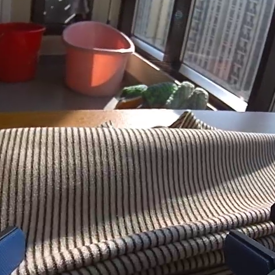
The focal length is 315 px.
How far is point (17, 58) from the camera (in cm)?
169.3
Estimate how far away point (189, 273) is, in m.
0.15
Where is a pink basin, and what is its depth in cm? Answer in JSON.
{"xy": [96, 56], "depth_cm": 160.6}
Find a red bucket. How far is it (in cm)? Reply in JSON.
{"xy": [16, 49], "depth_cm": 166.3}
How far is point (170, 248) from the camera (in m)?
0.15
